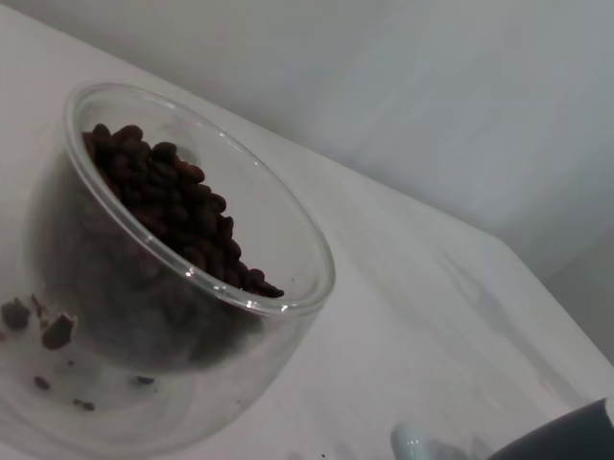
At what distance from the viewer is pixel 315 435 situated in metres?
0.249

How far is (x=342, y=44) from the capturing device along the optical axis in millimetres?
481

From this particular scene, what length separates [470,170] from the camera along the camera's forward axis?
71.1cm

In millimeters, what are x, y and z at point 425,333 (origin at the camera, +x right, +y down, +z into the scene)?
(89, 71, 416)

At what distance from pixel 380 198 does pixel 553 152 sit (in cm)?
31.3

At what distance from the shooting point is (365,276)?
0.415 metres

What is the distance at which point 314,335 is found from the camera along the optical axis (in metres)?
0.307

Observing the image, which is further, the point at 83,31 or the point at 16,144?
the point at 83,31

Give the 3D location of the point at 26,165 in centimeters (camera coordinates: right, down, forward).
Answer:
(-11.4, -2.8, 24.6)

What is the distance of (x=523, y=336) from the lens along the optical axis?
1.905ft

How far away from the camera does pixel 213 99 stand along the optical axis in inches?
18.28

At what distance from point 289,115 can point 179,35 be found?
0.131m

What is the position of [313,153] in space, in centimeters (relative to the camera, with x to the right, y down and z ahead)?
(1.2, -7.3, 53.7)

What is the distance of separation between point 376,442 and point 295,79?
0.311m

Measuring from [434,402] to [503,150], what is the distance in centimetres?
44.5

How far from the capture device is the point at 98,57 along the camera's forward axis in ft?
1.210

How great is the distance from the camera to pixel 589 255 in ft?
3.418

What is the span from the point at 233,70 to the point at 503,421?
32.0cm

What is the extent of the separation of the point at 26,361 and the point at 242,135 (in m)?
0.294

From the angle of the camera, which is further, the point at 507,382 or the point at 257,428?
the point at 507,382

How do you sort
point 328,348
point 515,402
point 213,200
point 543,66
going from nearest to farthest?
1. point 213,200
2. point 328,348
3. point 515,402
4. point 543,66

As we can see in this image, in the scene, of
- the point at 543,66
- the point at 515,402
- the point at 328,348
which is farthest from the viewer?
the point at 543,66
